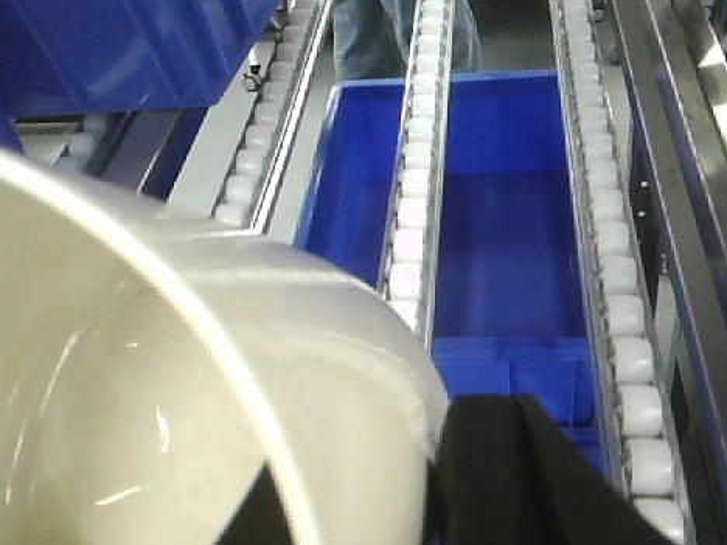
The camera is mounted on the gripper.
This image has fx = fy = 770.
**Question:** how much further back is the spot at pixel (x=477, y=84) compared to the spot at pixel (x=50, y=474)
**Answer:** Roughly 0.870 m.

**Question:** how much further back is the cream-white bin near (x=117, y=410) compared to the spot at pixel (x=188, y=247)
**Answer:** Roughly 0.076 m.

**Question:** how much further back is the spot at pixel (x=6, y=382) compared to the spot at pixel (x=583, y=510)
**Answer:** Roughly 0.076 m.

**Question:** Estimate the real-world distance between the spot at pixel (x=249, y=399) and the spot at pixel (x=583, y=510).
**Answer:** It's about 0.039 m.

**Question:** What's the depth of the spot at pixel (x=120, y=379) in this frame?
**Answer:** 0.166 m.

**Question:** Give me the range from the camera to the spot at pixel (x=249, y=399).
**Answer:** 0.073 m from the camera.

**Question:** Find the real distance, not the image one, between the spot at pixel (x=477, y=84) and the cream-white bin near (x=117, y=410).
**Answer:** Just about 0.939 m.

